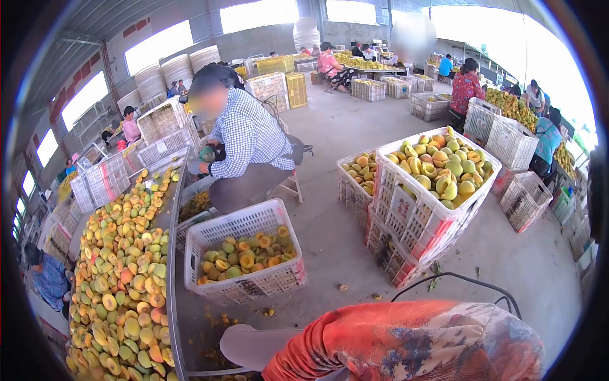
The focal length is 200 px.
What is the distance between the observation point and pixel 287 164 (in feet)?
3.46

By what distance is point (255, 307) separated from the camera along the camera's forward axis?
749mm

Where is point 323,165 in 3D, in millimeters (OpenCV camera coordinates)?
(143, -250, 1622)

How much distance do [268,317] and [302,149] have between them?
3.056 ft

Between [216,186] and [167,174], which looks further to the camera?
[167,174]

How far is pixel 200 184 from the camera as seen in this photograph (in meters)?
1.23

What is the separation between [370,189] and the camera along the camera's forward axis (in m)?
0.92

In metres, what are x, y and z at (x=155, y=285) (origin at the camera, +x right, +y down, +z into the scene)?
(-0.544, 0.325, 0.485)

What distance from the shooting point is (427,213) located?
0.50 m

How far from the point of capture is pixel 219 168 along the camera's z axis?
0.85 meters

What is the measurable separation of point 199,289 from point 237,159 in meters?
0.60

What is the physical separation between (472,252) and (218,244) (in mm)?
1468

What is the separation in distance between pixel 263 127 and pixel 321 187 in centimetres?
68.8

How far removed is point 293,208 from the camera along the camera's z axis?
1.28m

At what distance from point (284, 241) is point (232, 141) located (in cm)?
56.1

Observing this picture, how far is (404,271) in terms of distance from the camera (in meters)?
0.70

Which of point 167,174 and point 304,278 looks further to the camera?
point 167,174

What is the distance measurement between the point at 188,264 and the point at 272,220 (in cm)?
48.6

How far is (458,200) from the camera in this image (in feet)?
1.53

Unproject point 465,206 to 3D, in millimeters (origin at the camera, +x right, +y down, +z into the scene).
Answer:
(460, 31, 423)
